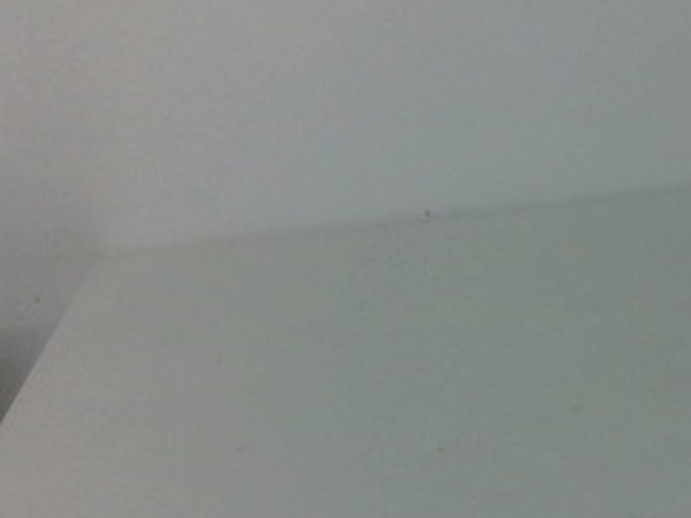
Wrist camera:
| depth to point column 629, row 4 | 60.0cm |
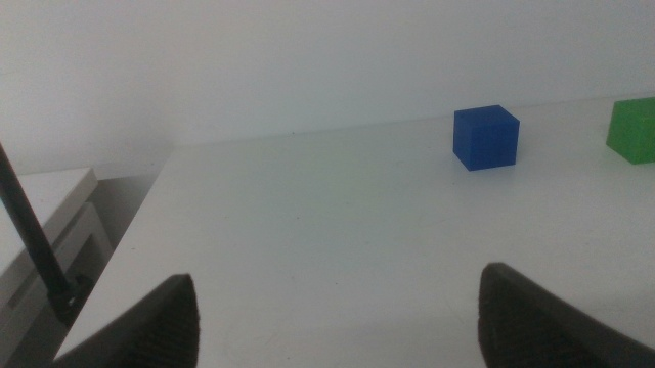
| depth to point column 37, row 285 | 48.5cm |
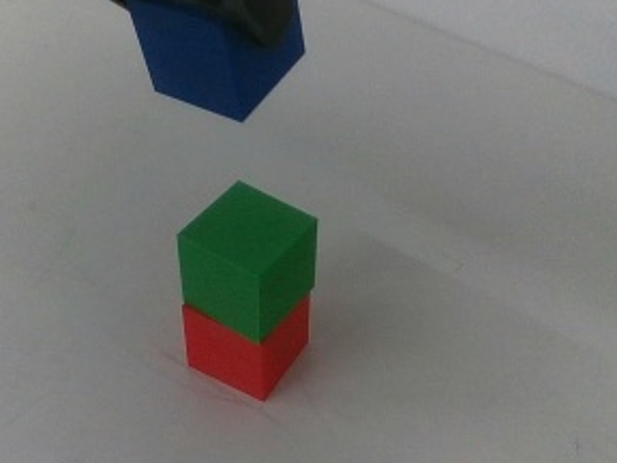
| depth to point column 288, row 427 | 50.2cm |
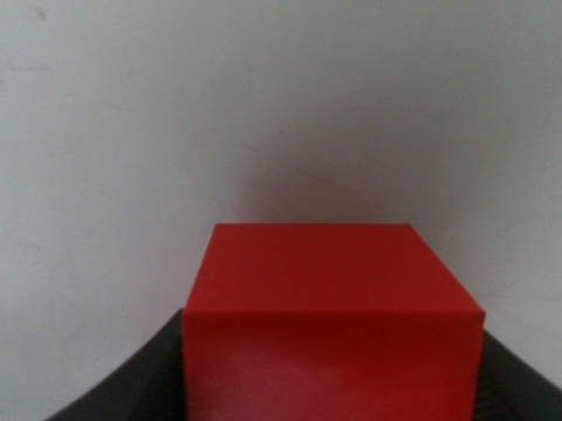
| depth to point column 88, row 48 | 12.8cm |
